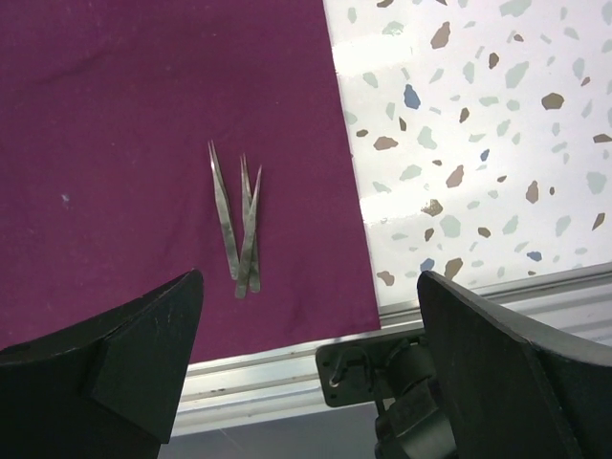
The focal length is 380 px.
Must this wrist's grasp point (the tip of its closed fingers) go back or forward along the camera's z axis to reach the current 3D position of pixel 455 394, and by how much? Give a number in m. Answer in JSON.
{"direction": "back", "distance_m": 0.039}

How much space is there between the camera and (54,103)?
1.052 feet

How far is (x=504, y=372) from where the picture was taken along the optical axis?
3.25 inches

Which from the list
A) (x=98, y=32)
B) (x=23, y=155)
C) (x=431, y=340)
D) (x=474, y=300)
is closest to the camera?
(x=474, y=300)

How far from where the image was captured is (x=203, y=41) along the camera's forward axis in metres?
0.31

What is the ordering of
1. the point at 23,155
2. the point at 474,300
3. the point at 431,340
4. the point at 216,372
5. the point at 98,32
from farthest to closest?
the point at 216,372 > the point at 23,155 > the point at 98,32 > the point at 431,340 > the point at 474,300

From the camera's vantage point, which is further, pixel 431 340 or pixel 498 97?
pixel 498 97

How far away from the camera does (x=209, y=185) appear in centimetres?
33.8

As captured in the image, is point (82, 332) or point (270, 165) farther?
point (270, 165)

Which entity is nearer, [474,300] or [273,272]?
[474,300]

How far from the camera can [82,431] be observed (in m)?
0.07

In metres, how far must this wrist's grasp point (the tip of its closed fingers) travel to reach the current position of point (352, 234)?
0.21

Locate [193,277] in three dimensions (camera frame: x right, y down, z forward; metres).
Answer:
(-0.044, 0.016, 0.138)

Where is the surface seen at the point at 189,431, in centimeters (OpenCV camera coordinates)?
(-13.8, 21.9, 41.5)

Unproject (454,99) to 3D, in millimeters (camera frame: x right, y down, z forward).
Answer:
(121, -117, 322)

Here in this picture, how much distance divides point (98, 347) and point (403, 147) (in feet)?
0.99

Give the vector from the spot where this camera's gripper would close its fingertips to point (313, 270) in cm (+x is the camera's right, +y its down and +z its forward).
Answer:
(0.1, 1.5, 21.2)

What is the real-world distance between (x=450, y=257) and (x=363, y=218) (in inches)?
3.69

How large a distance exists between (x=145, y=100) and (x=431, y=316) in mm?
300

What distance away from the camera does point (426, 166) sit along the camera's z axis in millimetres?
338

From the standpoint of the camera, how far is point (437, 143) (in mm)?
332

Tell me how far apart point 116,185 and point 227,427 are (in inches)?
11.11

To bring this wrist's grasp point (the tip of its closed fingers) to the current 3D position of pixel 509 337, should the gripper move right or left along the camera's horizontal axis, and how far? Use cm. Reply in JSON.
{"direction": "right", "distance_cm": 4.4}

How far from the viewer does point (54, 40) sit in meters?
0.31

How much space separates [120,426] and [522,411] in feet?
0.29

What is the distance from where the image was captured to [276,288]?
367 mm

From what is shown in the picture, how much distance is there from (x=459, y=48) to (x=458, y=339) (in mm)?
286
